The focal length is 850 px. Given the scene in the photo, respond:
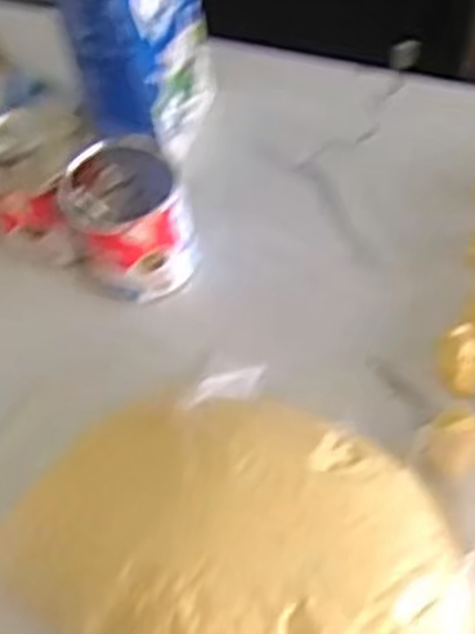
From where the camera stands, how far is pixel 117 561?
1.410ft

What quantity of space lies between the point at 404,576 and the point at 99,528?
0.162 meters

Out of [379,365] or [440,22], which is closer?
[379,365]

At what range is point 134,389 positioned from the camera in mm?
561

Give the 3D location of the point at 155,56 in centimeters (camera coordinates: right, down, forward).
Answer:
(-5.4, -17.0, 61.1)

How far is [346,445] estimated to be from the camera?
1.553ft

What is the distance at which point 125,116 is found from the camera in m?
0.625

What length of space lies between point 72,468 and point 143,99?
269mm

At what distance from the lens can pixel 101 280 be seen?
597mm

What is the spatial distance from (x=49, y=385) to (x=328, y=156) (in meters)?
0.268

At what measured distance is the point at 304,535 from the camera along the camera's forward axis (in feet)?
1.404

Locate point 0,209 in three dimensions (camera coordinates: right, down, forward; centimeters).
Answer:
(-15.2, -6.6, 57.9)

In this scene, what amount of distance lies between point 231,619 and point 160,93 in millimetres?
373

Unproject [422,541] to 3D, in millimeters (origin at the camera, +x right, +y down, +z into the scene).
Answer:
(99, 119, 439)

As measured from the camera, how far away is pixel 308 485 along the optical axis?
17.62 inches

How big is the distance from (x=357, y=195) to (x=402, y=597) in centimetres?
32.1

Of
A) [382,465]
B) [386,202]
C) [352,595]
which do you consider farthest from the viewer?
[386,202]

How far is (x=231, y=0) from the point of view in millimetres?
1423

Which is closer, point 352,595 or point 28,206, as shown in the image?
point 352,595

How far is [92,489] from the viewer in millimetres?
462

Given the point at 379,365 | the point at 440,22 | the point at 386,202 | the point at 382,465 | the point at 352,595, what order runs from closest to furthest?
the point at 352,595
the point at 382,465
the point at 379,365
the point at 386,202
the point at 440,22

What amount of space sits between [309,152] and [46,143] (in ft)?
0.634

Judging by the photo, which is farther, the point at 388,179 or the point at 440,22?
the point at 440,22
